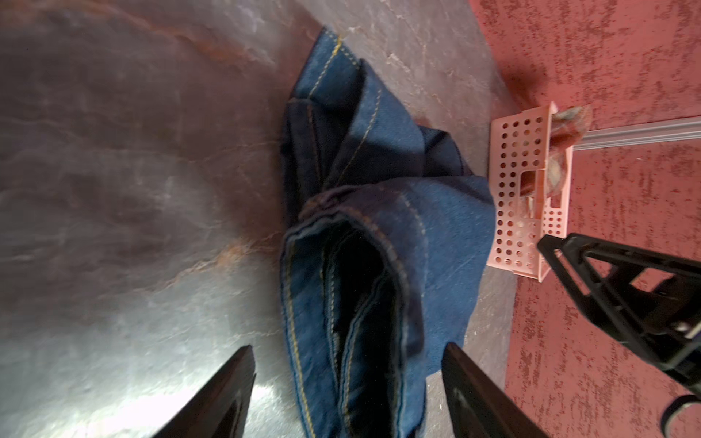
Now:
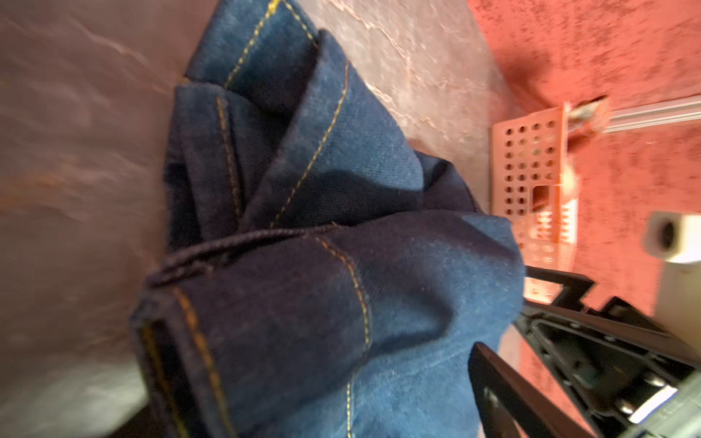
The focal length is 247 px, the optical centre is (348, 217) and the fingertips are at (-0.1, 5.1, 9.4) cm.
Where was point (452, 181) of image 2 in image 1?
[446, 145]
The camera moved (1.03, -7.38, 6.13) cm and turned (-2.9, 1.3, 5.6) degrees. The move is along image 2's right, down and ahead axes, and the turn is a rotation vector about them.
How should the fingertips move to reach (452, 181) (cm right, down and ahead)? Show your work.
Same point in image 1: (446, 145)
Lens distortion: small, but non-square pixels can throw off triangulation
Depth ≈ 17.8 cm
Right of the camera ≈ 7.5 cm
Down from the camera ≈ -2.4 cm
Offset = (right, down, depth) - fingertips = (7.5, -2.4, 17.8) - (-0.1, 5.1, 9.4) = (7.6, -7.5, 8.4) cm
Between the fingers? no
